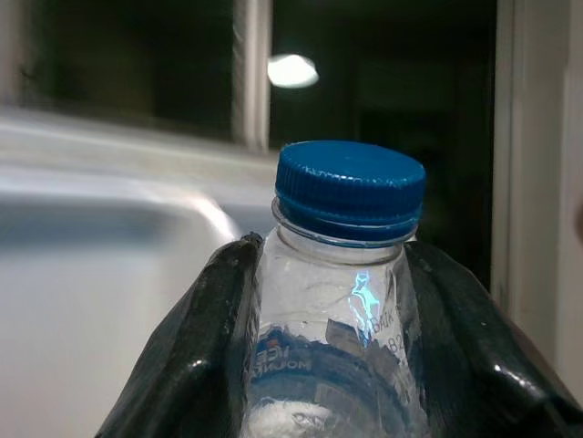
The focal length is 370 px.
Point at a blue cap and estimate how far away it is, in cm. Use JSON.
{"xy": [347, 191], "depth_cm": 6.7}
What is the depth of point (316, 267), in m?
0.079
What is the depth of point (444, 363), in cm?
6.6
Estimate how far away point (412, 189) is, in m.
0.071
